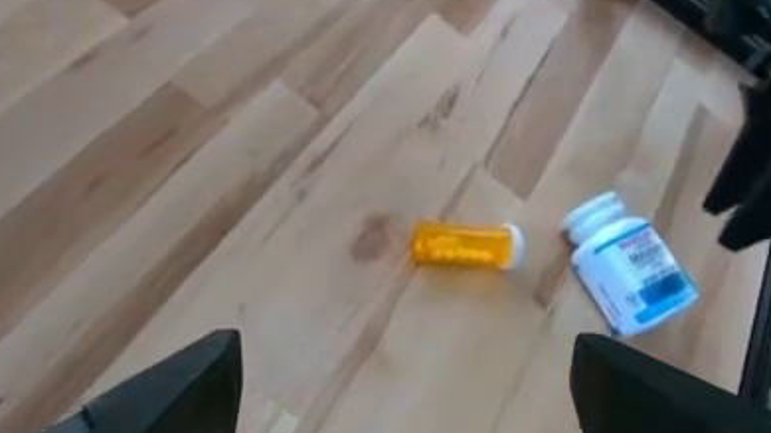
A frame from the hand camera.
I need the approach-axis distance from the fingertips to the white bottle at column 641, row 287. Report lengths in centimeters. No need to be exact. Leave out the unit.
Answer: 25
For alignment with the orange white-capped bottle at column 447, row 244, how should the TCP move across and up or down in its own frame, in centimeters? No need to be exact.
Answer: right 4, then down 7
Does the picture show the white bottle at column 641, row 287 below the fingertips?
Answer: no
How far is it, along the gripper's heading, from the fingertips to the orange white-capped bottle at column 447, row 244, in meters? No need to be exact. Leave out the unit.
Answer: 0.26
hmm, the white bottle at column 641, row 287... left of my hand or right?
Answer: right
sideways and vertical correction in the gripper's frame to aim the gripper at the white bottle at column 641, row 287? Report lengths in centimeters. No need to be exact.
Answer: right 15, then down 9
